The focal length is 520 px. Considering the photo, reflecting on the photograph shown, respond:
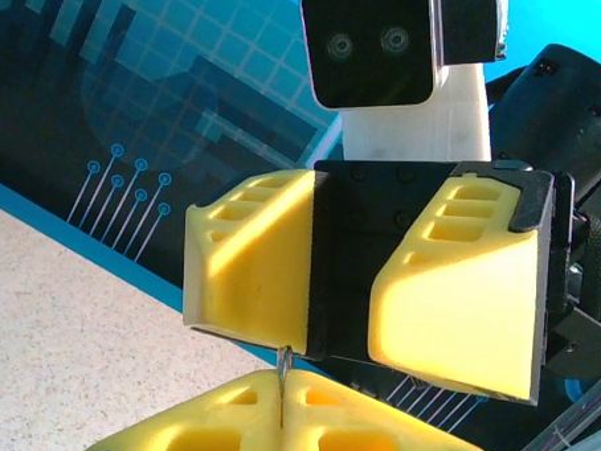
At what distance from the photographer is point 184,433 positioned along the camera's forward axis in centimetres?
7.1

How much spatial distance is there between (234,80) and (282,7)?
0.103 meters

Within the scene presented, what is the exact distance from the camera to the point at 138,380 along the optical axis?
55.4 centimetres

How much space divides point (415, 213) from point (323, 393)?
0.095 m

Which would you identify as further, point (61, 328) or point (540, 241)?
point (61, 328)

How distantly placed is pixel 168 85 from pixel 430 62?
535 mm

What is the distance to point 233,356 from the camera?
2.215ft

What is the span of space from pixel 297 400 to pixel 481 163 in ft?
0.327

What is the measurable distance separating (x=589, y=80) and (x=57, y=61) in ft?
2.037

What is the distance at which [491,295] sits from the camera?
0.100 metres

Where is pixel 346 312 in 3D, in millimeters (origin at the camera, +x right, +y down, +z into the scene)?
(15, 30, 179)

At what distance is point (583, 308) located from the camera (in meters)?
0.250

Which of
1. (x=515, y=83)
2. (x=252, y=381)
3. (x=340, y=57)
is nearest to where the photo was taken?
(x=252, y=381)

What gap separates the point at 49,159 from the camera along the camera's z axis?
687mm

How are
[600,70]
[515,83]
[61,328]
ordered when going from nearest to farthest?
[600,70]
[515,83]
[61,328]

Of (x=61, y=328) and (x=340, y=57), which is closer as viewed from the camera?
(x=340, y=57)

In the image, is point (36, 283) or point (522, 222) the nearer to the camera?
point (522, 222)

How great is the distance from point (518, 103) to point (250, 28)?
1.470 feet

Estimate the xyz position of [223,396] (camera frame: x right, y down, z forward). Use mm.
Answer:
(-12, 26, 80)

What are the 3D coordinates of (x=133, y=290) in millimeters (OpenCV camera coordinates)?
(-219, 85, 666)

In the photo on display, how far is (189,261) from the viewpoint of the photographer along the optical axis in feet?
0.408

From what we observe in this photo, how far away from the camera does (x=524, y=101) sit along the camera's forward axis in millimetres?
222

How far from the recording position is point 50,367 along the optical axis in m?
0.504
